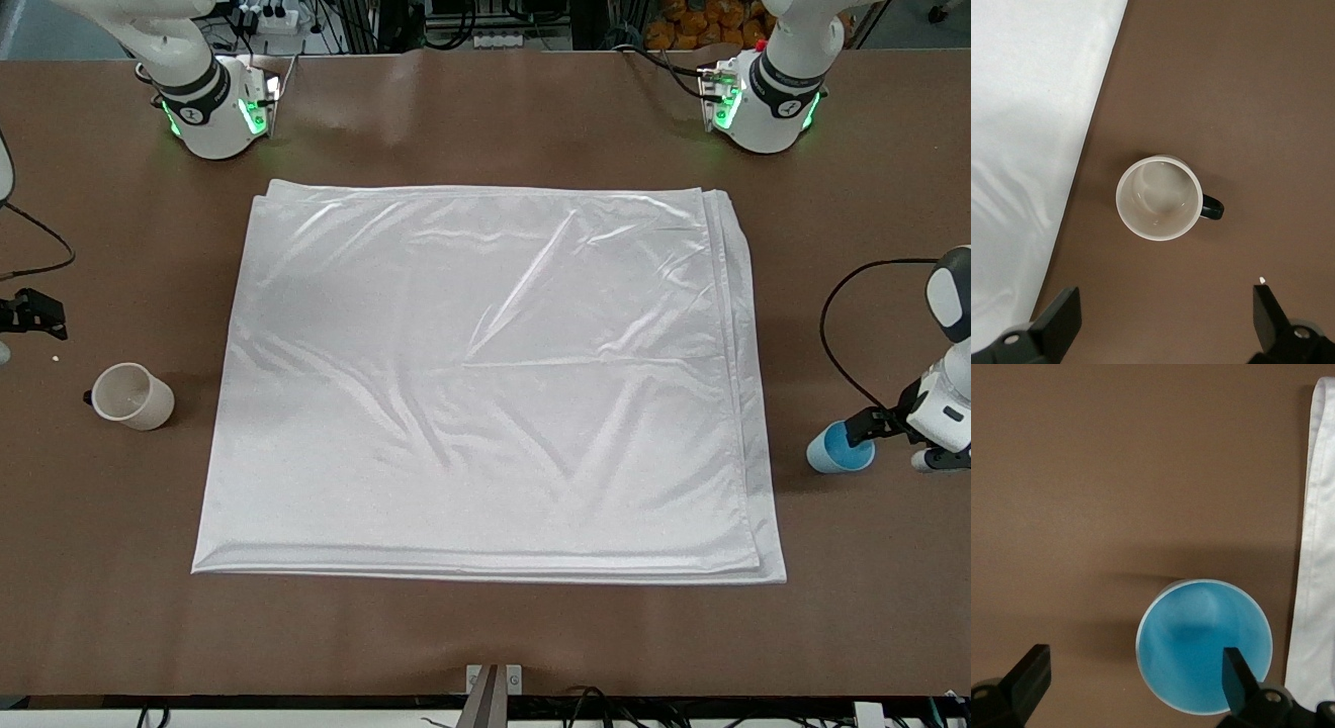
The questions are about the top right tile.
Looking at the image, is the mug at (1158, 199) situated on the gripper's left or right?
left
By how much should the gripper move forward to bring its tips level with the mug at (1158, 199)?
24.6 cm
